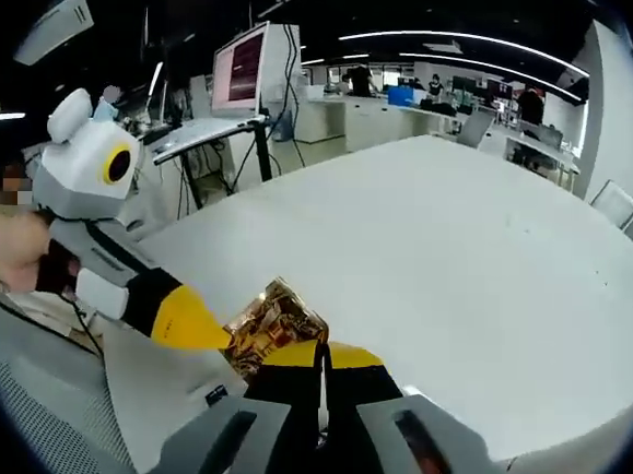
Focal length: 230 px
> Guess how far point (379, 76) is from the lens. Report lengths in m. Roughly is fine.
About 4.38 meters.
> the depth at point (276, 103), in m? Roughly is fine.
About 3.49 meters.
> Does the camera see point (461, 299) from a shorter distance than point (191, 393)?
No.
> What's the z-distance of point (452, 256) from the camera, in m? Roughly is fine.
About 0.26 meters.
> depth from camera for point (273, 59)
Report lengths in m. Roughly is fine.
About 3.11 meters.
